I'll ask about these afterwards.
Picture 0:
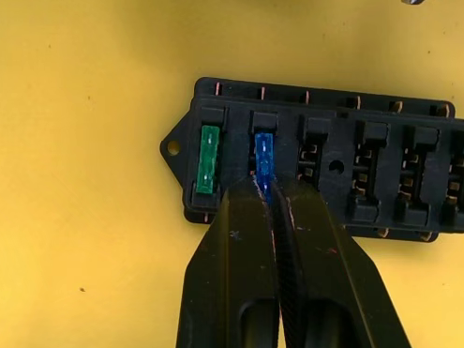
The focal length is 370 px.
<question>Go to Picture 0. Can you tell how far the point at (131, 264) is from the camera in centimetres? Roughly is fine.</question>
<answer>The point at (131, 264) appears at a camera distance of 13 centimetres.</answer>
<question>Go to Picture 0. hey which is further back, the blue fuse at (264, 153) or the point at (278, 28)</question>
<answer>Between the blue fuse at (264, 153) and the point at (278, 28), the greater distance from the camera belongs to the point at (278, 28).</answer>
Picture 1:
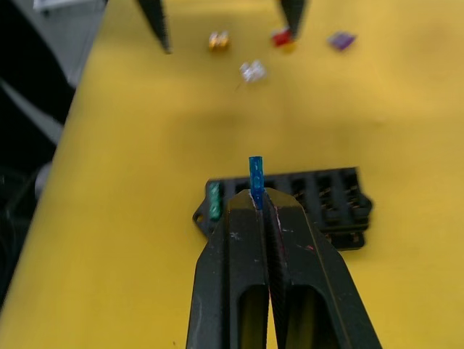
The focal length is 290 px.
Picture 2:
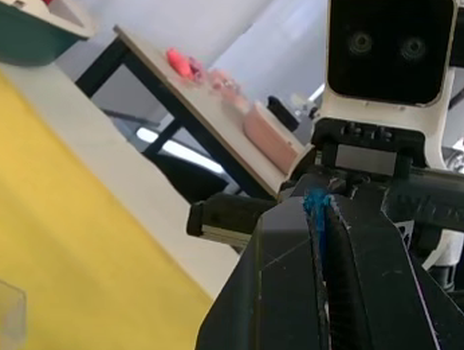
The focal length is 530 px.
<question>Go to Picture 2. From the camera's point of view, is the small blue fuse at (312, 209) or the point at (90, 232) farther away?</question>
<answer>Of the point at (90, 232) and the small blue fuse at (312, 209), the camera is farther from the point at (90, 232).</answer>
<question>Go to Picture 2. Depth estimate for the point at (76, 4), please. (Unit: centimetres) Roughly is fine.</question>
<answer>Relative to the camera, the point at (76, 4) sits at a depth of 71 centimetres.</answer>
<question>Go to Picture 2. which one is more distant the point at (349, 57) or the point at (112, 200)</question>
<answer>Depth comparison of the point at (349, 57) and the point at (112, 200): the farther is the point at (112, 200).</answer>
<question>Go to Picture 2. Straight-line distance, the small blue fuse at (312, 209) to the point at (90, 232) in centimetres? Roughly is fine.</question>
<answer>The vector from the small blue fuse at (312, 209) to the point at (90, 232) has a length of 39 centimetres.</answer>
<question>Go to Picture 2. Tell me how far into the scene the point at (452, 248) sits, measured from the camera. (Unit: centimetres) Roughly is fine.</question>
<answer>The estimated depth of the point at (452, 248) from the camera is 19 centimetres.</answer>
